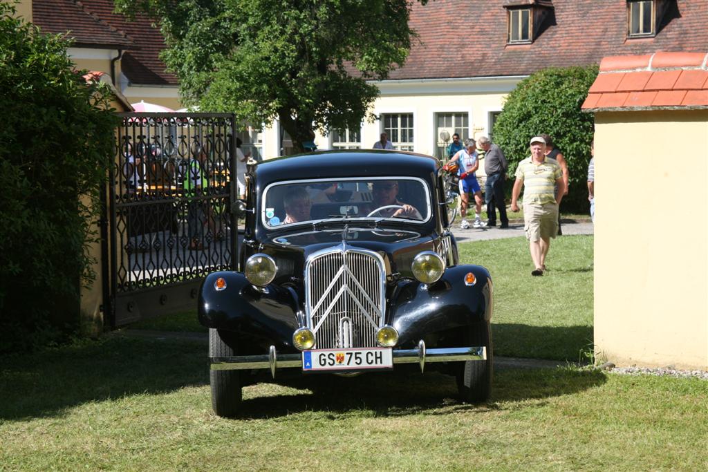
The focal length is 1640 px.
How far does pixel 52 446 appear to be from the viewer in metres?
9.69

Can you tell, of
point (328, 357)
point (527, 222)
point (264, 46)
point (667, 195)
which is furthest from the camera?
point (264, 46)

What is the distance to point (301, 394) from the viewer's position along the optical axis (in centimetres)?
1169

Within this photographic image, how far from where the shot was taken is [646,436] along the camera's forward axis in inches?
377

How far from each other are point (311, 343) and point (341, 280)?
1.51ft

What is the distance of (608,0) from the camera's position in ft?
159

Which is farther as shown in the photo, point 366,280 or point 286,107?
point 286,107

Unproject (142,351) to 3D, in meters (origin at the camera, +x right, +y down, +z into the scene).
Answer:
(-1.83, 1.00, 14.21)

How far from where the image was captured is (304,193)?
1234 centimetres

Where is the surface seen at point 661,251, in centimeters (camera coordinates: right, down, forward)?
(225, 11, 1201)

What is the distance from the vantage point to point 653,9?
4605cm

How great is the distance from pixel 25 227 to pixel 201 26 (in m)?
25.6

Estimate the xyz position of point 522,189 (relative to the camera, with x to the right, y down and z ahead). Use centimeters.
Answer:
(478, -132, 4666)

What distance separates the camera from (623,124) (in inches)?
479

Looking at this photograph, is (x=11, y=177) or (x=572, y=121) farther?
(x=572, y=121)

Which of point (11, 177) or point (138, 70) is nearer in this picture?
point (11, 177)

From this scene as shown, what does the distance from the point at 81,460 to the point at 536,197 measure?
454 inches

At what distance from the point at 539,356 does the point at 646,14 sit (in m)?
34.3

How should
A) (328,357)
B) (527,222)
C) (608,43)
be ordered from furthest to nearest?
(608,43), (527,222), (328,357)

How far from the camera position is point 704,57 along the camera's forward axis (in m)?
11.9

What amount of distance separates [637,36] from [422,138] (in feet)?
28.9

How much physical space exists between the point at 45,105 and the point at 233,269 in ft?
17.9

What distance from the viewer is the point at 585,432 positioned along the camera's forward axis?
973 centimetres
